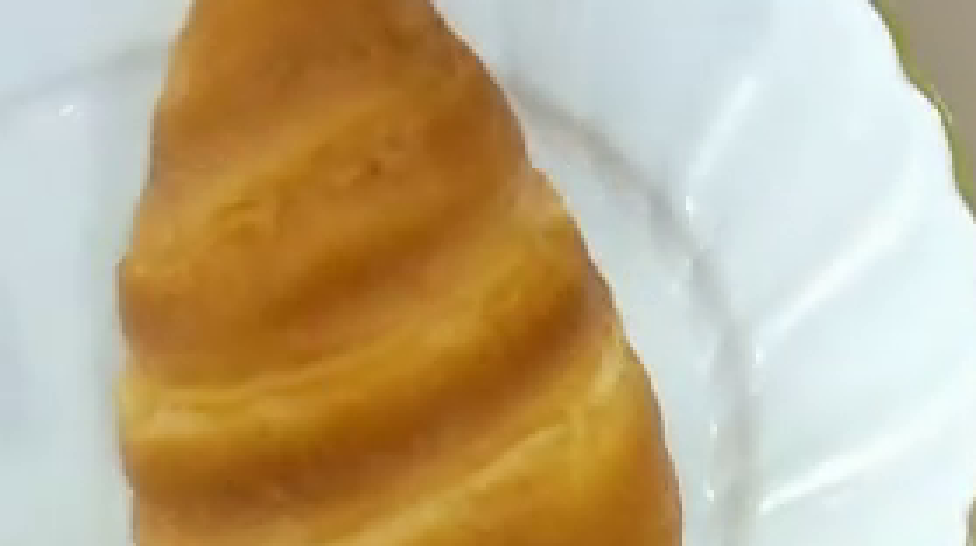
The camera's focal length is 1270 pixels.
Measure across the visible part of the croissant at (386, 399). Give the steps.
Actual span ≈ 6.4 cm
Endpoints: (120, 399), (652, 399)
Apparent span = 652 − 120 = 532 px
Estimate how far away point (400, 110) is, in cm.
13.1
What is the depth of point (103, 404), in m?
0.168
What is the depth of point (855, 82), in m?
0.158
